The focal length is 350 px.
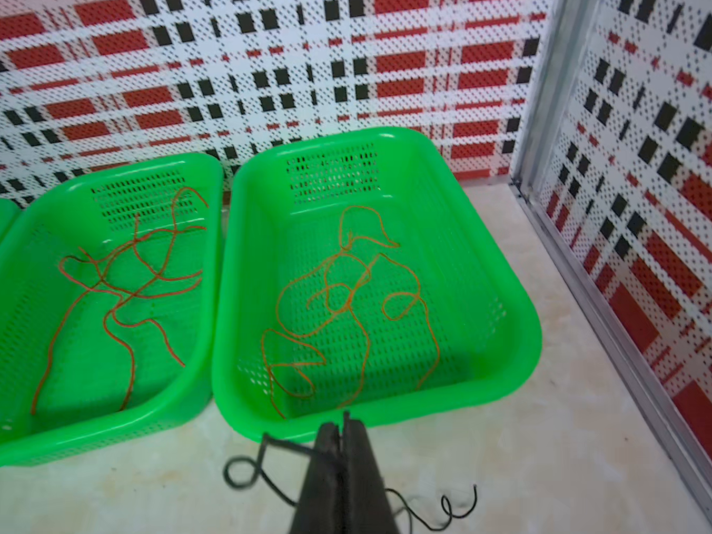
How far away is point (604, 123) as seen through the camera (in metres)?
0.43

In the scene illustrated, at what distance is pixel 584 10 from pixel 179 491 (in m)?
0.63

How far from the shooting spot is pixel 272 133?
0.54 metres

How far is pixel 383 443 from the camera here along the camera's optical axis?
1.086 ft

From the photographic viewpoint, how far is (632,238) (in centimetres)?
40.9

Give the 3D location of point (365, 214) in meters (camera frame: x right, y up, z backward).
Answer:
(0.012, 0.073, -0.520)

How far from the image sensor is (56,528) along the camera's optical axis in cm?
30.8

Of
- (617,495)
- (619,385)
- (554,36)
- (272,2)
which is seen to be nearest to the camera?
(617,495)

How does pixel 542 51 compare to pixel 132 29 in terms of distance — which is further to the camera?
pixel 542 51

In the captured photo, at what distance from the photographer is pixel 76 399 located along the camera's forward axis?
0.38 metres

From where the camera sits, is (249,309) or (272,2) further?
(272,2)

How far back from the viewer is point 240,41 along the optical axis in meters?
0.44

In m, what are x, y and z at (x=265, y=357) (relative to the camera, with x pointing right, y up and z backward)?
(-0.090, -0.083, -0.349)

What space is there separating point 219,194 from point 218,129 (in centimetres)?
15.5

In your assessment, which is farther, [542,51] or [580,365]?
[542,51]

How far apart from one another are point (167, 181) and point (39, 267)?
187 mm

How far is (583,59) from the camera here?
443mm

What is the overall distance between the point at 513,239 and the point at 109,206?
57.9 centimetres

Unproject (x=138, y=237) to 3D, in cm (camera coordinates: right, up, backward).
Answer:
(-33.7, 4.4, -53.0)

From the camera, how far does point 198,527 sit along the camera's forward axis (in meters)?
0.30

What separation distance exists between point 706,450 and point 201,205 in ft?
2.10

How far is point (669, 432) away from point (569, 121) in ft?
1.18

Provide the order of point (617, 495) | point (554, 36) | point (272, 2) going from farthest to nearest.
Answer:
point (554, 36) > point (272, 2) > point (617, 495)
